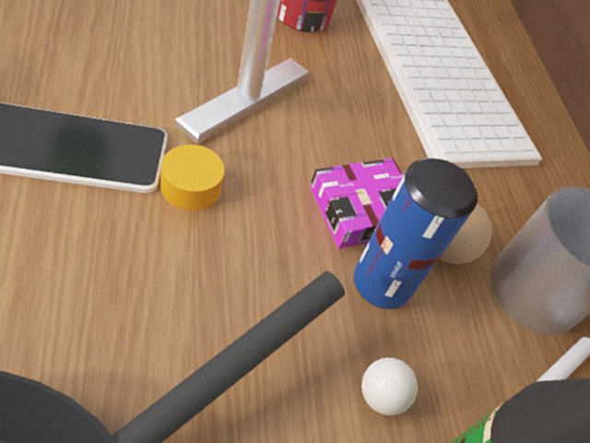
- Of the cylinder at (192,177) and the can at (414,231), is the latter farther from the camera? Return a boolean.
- False
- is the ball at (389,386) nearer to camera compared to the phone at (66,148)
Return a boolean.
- True
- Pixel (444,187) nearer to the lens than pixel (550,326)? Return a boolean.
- True
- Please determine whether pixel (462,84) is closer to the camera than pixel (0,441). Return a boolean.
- False
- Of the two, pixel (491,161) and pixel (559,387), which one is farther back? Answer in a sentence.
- The farther one is pixel (491,161).
